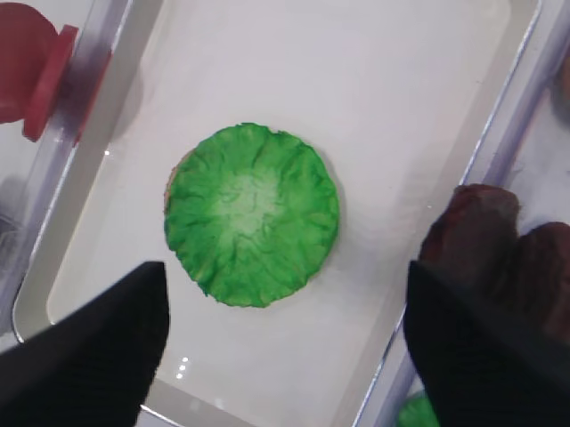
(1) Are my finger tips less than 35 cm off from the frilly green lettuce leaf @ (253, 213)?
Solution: Yes
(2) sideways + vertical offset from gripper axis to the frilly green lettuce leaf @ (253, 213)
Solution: Left: 2.2 cm, down: 4.8 cm
